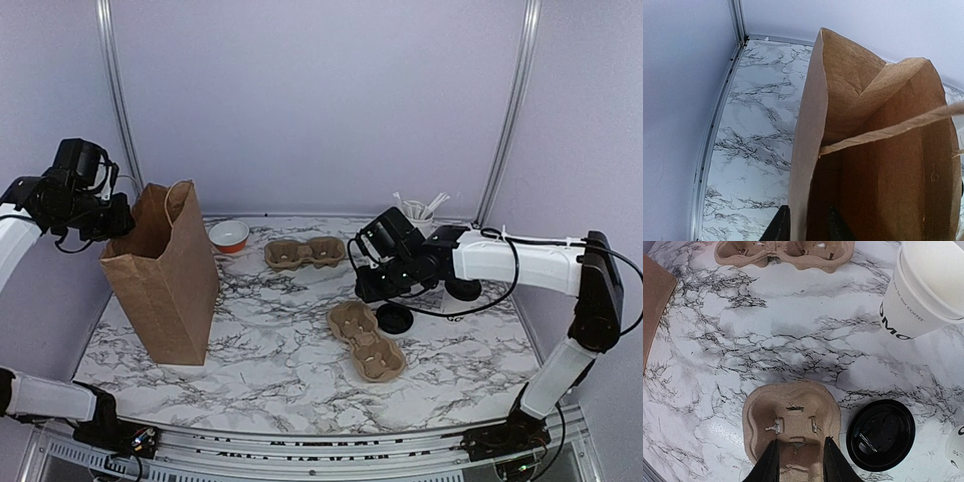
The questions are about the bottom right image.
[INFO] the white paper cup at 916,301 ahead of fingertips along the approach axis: 55 mm
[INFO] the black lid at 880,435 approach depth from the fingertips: 66 mm
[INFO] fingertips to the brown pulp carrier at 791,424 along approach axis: 89 mm
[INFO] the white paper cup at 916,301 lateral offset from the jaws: 90 mm right
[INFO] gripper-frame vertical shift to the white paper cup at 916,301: 81 mm up
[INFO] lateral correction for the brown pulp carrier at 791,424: 10 mm left
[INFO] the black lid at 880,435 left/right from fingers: 102 mm right
